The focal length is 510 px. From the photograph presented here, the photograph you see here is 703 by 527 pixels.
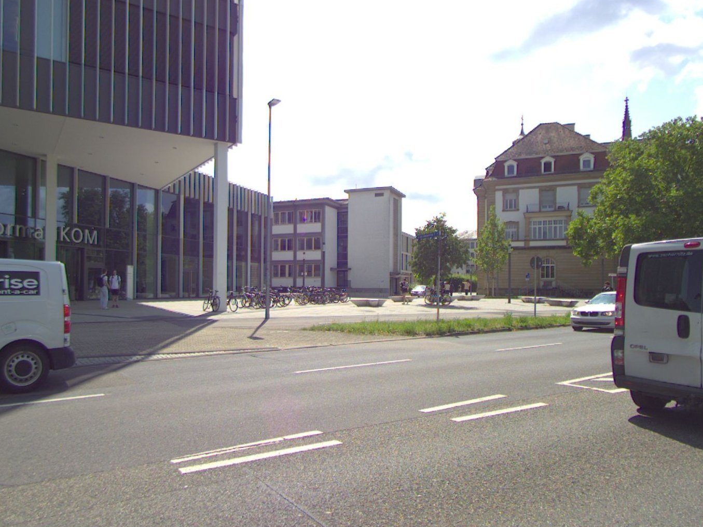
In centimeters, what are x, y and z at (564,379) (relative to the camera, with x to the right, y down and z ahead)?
(310, 165, 779)

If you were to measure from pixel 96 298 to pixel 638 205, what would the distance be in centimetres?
4976

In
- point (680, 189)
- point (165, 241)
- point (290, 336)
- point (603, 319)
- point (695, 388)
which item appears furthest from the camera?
point (680, 189)

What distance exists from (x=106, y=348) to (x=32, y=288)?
1338mm

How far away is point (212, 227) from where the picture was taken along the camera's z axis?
25100 millimetres

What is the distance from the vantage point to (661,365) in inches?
215

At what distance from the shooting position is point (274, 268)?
64716 mm

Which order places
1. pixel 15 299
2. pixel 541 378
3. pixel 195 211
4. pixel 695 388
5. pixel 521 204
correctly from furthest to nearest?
pixel 521 204 > pixel 195 211 > pixel 541 378 > pixel 15 299 > pixel 695 388

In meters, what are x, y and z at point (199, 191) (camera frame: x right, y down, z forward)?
(-12.58, -5.71, 41.36)

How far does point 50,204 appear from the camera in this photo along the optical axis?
26682mm

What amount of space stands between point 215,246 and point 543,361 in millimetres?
18564

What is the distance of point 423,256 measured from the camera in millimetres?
35137

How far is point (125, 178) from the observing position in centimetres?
3385

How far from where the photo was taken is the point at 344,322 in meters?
17.1

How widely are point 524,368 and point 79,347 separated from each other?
7.10m

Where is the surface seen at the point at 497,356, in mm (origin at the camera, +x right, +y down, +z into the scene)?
(2815, 1747, 10217)

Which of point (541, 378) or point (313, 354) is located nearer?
point (541, 378)

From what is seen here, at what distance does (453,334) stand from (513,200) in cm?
5833

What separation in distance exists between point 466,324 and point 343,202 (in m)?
48.4

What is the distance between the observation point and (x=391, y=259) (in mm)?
66757

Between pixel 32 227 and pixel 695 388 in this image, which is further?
pixel 32 227

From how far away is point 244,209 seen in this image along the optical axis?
48.4 metres

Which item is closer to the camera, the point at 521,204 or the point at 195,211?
the point at 195,211
